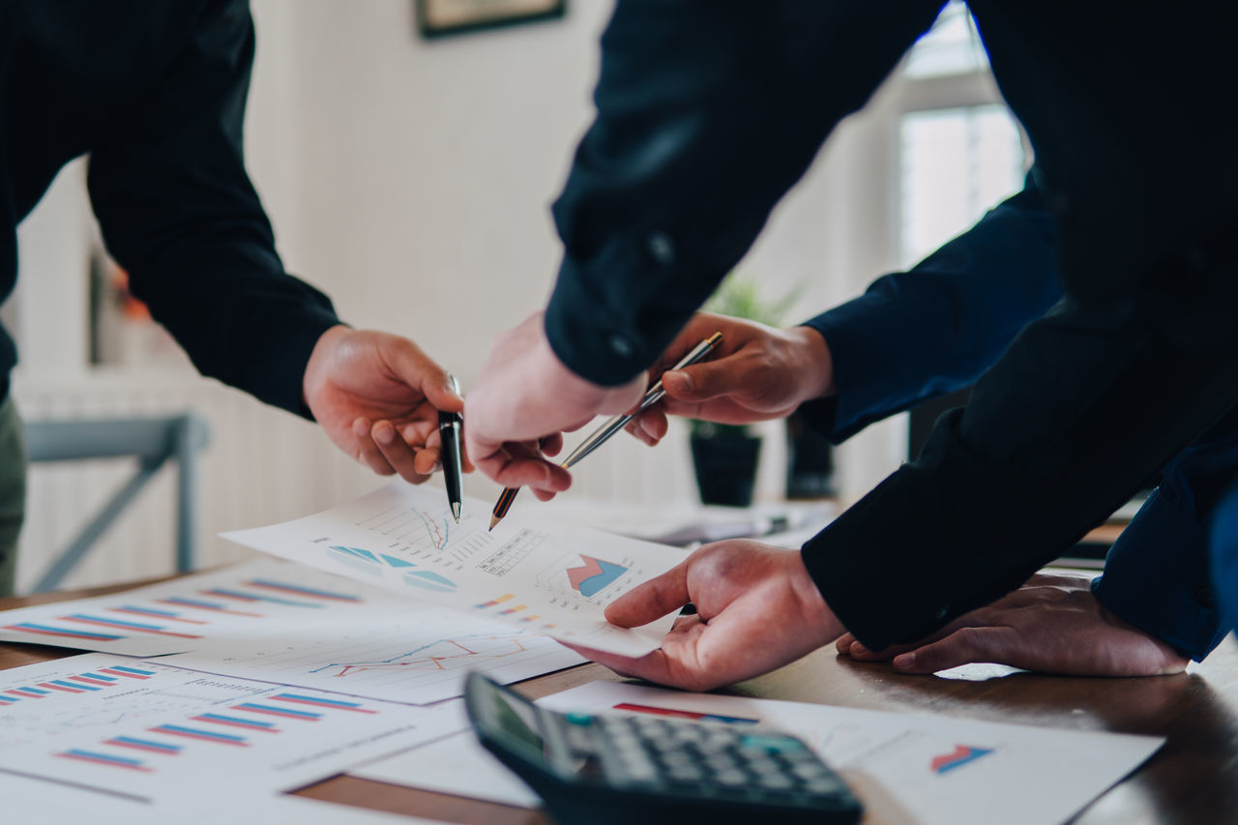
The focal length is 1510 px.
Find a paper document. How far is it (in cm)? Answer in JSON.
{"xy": [915, 755], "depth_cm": 61.1}
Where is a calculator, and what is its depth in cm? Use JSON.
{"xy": [654, 766], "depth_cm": 54.6}
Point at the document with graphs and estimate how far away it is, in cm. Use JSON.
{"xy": [482, 563], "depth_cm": 81.5}
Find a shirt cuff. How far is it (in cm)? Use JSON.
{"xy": [1163, 577], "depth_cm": 76.4}
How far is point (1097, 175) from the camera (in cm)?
57.1
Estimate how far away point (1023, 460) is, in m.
0.67
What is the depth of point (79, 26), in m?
0.98
